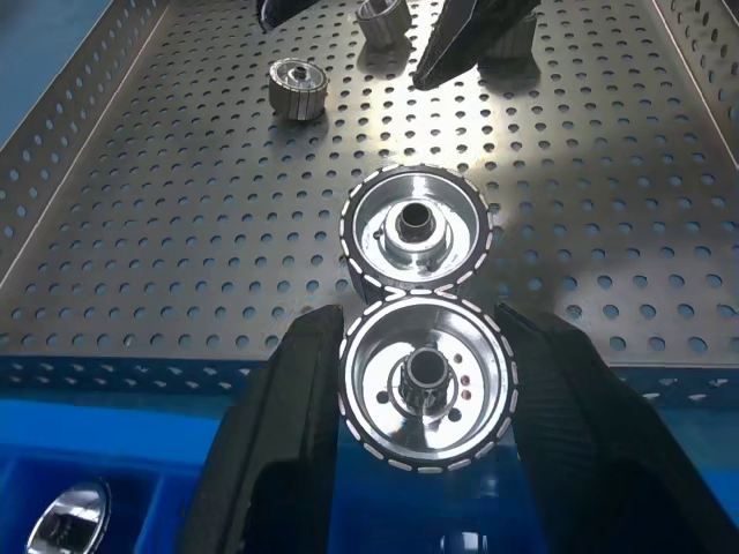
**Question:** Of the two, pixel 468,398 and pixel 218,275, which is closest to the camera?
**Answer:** Pixel 468,398

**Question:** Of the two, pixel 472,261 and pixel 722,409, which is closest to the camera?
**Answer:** Pixel 472,261

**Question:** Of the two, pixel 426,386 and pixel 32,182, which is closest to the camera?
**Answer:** Pixel 426,386

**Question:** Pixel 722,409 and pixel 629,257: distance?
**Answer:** 2.8 inches

